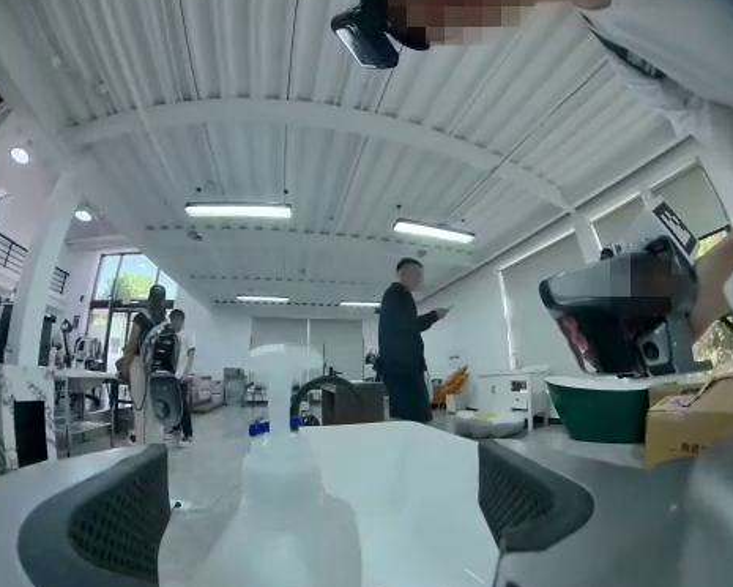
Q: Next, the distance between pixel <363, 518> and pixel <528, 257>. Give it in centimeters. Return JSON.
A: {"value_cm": 429.6}
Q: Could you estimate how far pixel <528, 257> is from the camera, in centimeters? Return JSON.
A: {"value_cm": 371.5}
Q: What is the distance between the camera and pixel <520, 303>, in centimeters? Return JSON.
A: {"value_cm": 379.3}
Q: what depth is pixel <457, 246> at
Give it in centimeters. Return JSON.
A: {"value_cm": 415.1}
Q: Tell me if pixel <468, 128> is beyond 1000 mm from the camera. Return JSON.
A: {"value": true}
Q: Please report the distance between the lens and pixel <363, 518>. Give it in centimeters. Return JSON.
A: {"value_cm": 90.5}
